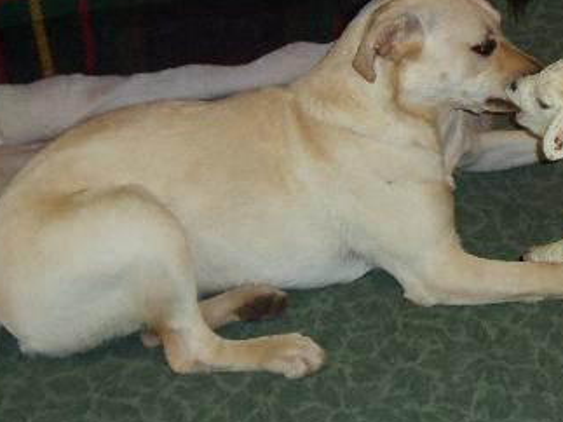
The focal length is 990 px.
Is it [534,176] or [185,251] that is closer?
[185,251]

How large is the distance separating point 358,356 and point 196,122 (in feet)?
2.26

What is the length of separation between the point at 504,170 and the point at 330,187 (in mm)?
732

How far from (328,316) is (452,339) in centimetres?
33

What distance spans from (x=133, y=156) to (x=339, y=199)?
489 mm

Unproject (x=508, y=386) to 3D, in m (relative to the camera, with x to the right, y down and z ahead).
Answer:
(0.53, 0.41, 2.28)

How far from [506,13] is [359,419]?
172cm

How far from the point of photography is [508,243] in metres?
2.63

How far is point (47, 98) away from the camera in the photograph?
2.58 m

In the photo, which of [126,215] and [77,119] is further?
[77,119]

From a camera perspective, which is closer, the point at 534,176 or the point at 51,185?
the point at 51,185

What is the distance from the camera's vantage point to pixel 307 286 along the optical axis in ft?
8.37

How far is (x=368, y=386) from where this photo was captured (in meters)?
2.35

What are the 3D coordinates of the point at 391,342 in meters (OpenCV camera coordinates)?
(0.27, 0.33, 2.44)

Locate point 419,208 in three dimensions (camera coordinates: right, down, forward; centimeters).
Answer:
(33, -1, 234)

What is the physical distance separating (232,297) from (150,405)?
0.33 metres

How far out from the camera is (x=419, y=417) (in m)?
2.26

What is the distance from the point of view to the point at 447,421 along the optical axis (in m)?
2.24

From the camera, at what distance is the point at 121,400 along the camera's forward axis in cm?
243

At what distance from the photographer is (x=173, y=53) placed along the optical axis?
98.5 inches

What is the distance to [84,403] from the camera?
2.44 m
